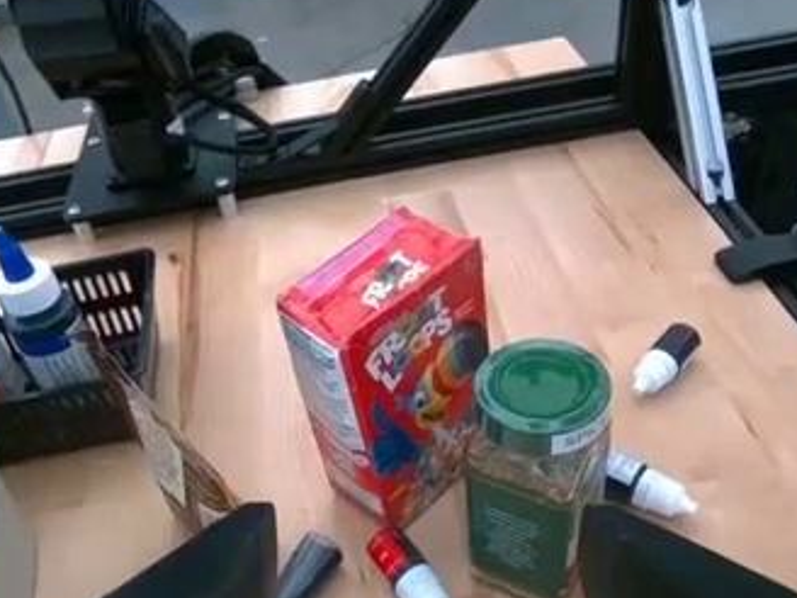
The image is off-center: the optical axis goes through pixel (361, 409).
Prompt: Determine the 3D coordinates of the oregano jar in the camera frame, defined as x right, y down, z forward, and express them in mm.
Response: 59, 17, 258

